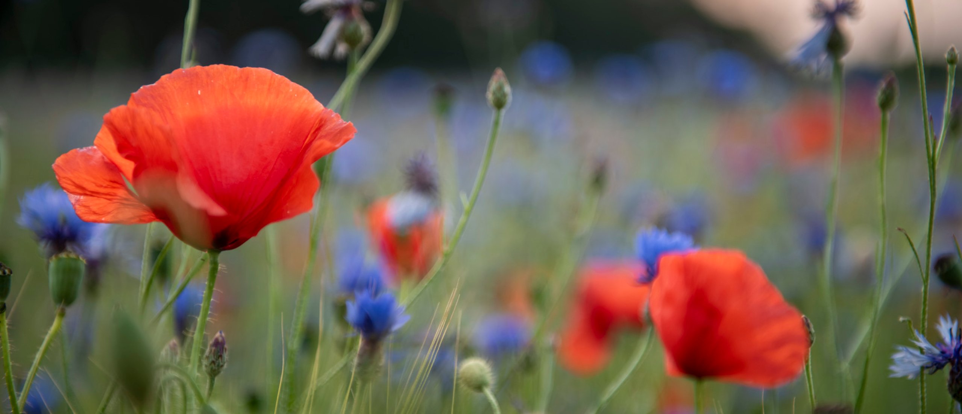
the red poppy flower located at x=204, y=154 distance from lens: 7.3 inches
the red poppy flower located at x=204, y=154 end-to-end length: 2.8 inches
the blue cornflower located at x=57, y=222 observed depth: 10.0 inches
range the red poppy flower located at x=204, y=154 to the poppy petal located at x=98, y=189: 1.1 inches
